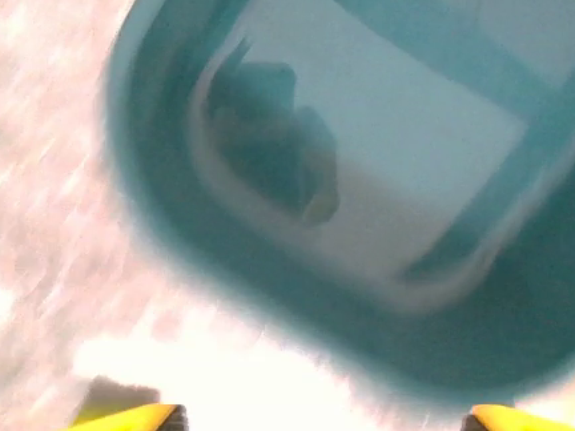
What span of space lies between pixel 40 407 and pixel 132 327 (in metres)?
0.05

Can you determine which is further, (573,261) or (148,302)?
(148,302)

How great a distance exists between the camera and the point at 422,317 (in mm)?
205

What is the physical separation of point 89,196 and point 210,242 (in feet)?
0.21

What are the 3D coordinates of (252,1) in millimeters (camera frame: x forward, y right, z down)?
(180, -12, -72)

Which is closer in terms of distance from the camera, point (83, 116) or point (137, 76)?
point (137, 76)

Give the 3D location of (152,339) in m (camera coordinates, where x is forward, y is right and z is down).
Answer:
(0.211, -0.054, 0.050)

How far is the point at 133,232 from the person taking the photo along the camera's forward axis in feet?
0.66

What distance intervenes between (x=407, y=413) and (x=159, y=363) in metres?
0.11

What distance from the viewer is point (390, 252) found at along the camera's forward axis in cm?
20.6

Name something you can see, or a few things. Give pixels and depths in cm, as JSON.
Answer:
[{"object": "teal tub", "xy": [144, 181], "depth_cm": 13.4}]

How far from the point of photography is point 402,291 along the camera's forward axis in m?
0.21

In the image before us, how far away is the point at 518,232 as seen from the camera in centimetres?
20.5

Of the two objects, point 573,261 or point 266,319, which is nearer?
point 266,319

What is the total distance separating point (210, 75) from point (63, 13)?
0.05 meters

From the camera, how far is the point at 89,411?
217mm

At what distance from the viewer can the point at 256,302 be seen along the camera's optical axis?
0.15m

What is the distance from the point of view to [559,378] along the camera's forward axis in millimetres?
154
